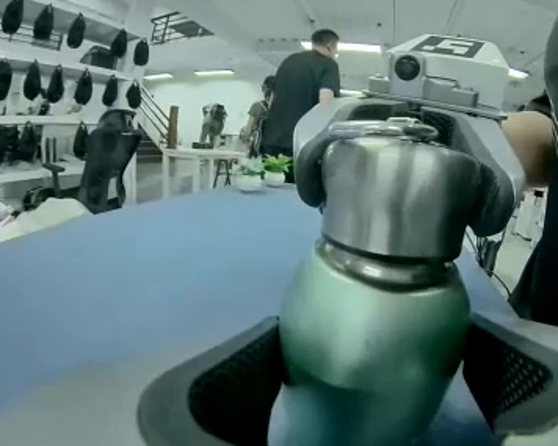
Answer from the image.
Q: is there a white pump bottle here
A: no
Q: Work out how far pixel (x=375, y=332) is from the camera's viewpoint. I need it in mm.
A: 71
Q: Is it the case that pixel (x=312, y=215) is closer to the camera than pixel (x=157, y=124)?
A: yes
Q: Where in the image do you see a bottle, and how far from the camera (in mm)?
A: (x=373, y=332), 71 mm
